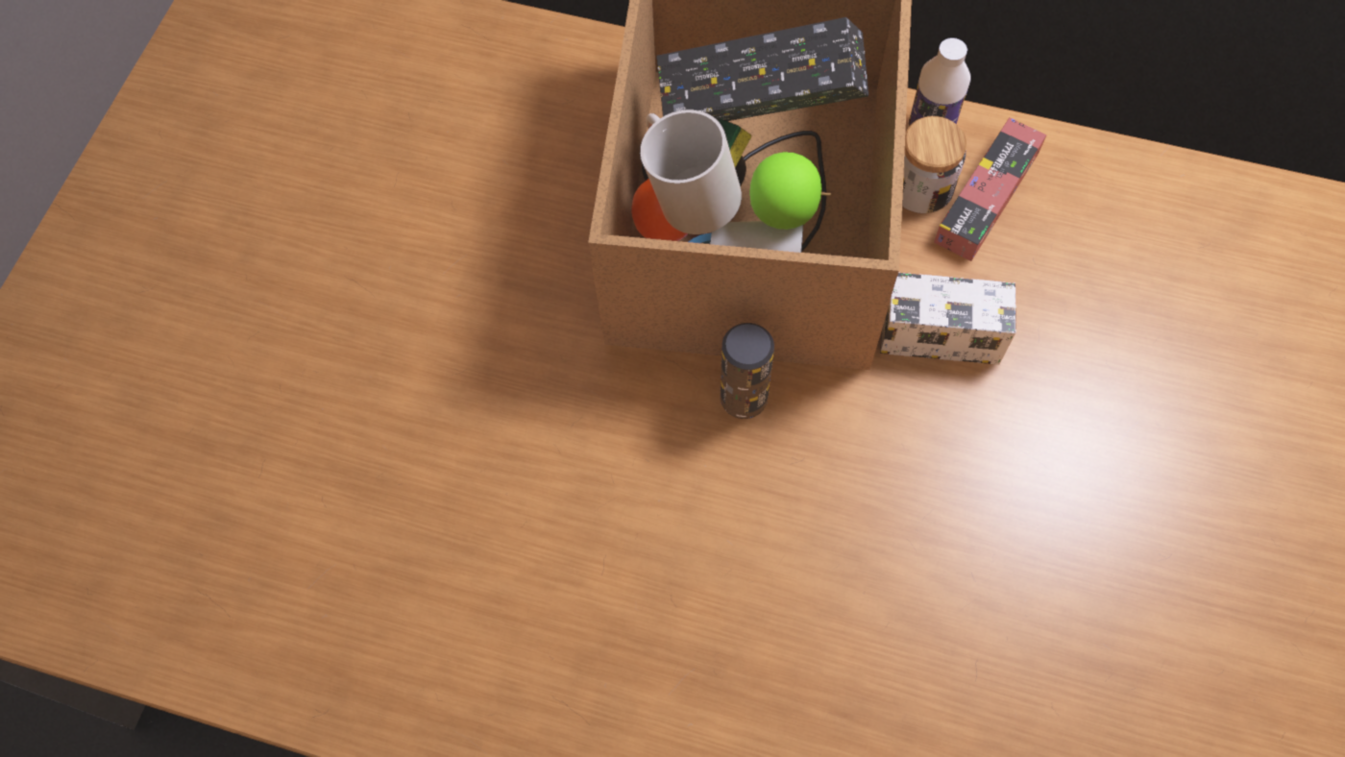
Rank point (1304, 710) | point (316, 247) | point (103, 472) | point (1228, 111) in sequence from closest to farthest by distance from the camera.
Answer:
point (1304, 710) → point (103, 472) → point (316, 247) → point (1228, 111)

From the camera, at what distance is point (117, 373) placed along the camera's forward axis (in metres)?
1.36

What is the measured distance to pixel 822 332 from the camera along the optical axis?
1.28 metres

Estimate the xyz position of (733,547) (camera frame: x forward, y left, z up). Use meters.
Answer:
(1.263, -0.064, -0.177)

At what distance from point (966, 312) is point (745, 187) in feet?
1.06

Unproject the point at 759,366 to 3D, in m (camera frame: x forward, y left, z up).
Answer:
(1.207, -0.087, 0.012)

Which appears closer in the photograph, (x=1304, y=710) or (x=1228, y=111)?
(x=1304, y=710)

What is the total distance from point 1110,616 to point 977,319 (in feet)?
1.09

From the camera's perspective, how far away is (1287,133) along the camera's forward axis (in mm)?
1772

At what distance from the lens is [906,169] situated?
1373mm

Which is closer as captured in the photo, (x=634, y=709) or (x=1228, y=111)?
(x=634, y=709)

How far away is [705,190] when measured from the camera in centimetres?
120.2

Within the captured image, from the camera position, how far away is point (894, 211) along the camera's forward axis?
3.857 feet

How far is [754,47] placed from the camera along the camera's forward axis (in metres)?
1.24

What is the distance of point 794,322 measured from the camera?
1.26 meters

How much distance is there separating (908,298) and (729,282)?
0.22 m

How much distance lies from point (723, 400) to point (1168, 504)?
0.48 meters
